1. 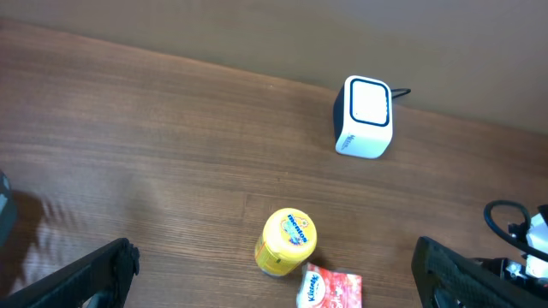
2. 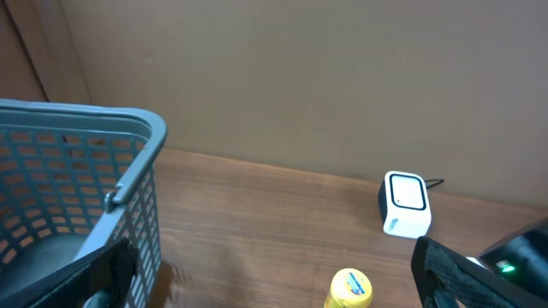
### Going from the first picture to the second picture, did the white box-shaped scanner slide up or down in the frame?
down

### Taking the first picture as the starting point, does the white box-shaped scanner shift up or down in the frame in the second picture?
down

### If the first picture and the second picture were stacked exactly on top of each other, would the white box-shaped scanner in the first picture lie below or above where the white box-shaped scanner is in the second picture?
above

